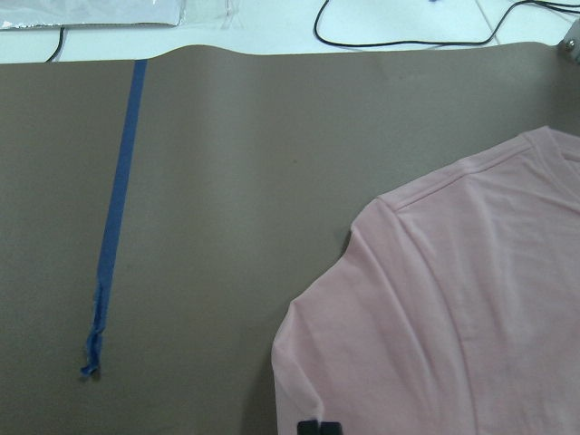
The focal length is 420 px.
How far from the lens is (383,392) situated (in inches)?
8.79

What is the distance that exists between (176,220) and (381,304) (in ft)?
0.46

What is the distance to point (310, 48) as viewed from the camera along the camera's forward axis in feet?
1.75

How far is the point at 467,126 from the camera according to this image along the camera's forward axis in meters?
0.32

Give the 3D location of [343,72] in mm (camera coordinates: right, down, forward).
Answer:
(45, -124, 352)

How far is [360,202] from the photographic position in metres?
0.29

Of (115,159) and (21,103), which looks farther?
(21,103)

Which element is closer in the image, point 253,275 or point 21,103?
point 253,275

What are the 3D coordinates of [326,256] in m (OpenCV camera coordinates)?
(0.023, 0.023, 0.264)

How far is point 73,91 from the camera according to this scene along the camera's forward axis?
333 millimetres

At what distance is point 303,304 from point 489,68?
0.27m

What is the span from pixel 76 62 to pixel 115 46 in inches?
7.80

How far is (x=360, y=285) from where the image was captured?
9.97 inches

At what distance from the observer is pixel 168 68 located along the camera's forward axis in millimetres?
346

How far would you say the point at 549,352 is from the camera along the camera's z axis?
235 millimetres

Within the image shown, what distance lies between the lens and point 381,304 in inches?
9.74

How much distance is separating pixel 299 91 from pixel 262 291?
0.565ft

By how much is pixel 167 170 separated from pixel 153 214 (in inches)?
1.41

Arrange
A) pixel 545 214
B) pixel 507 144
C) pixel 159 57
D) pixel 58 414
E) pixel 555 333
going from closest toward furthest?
pixel 58 414 → pixel 555 333 → pixel 545 214 → pixel 507 144 → pixel 159 57

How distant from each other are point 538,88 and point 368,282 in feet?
0.77

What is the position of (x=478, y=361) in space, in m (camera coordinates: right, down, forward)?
(0.103, 0.078, 0.232)

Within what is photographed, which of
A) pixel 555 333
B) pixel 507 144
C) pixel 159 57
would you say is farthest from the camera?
pixel 159 57
